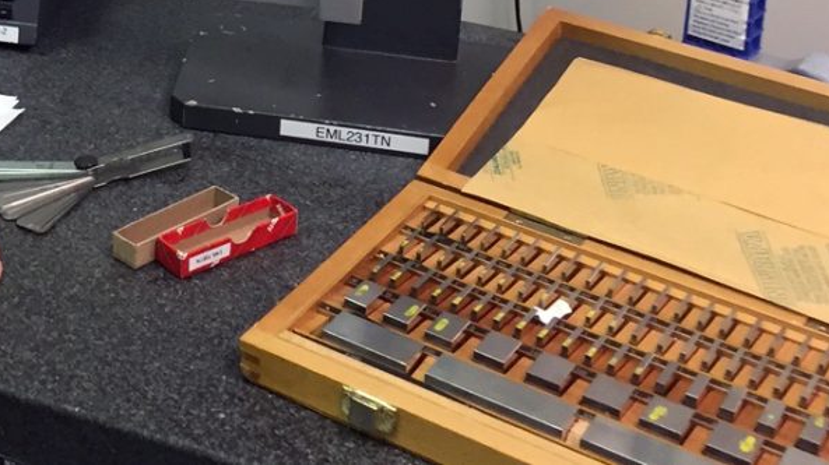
Find the distance between point (516, 338) and the camera. No need to be exact.
4 ft
I'm checking: point (566, 257) further than 3 ft from the camera?
yes
So how far away from us is the red and white box at (225, 235) in this picture? No need to be exact.
5 ft
What is the distance between the camera and point (202, 171)? No need to be exact.
5 ft
If I drew a straight line from point (691, 143) to point (516, 338), how long would it be? No need to be exact.
1 ft
